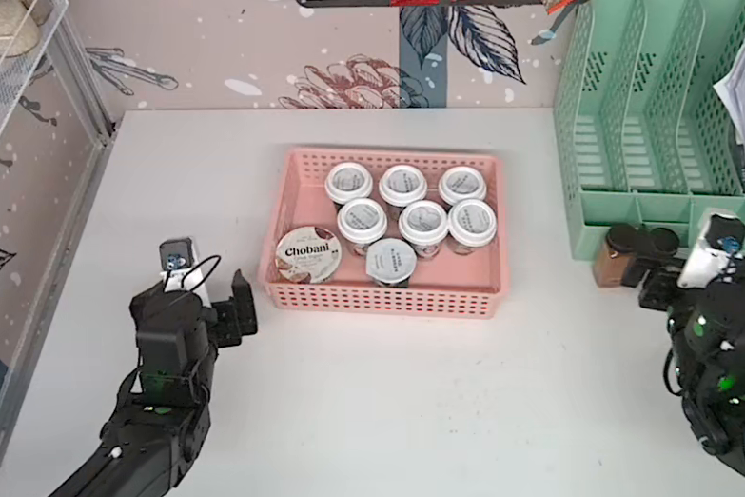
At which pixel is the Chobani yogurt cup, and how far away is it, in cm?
(308, 254), 99.3 cm
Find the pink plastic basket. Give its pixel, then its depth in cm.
(360, 230), 99.7 cm
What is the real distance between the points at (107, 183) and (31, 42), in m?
0.35
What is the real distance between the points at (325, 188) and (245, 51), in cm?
30.9
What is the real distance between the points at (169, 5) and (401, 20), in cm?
37.7
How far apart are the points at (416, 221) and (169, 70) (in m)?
0.53
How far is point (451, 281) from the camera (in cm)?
102.1
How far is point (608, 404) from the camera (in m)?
0.93
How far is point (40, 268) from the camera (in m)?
1.11
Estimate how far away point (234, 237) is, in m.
1.10
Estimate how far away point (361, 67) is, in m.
1.21
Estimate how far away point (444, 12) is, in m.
1.14
